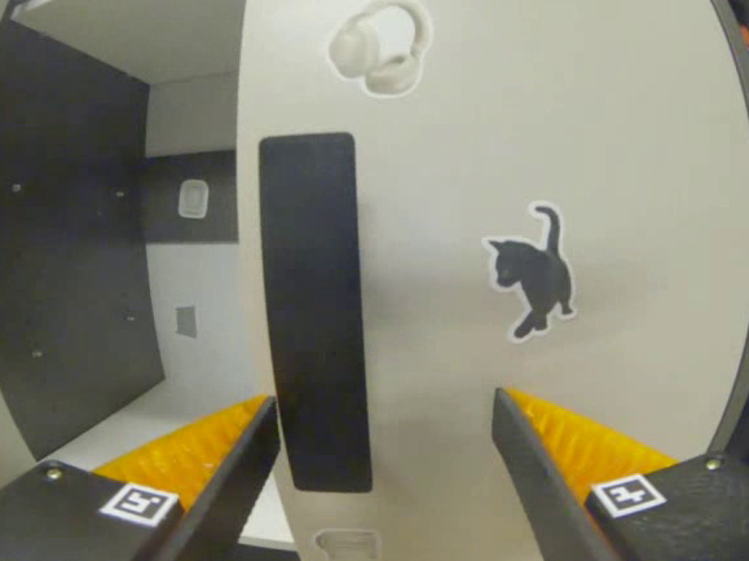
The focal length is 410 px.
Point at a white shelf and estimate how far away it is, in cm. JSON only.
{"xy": [158, 10], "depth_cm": 29.4}
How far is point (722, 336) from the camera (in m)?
0.153
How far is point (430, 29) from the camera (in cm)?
15.6
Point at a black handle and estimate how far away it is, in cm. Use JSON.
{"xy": [314, 308], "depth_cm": 13.1}
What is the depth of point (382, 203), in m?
0.158
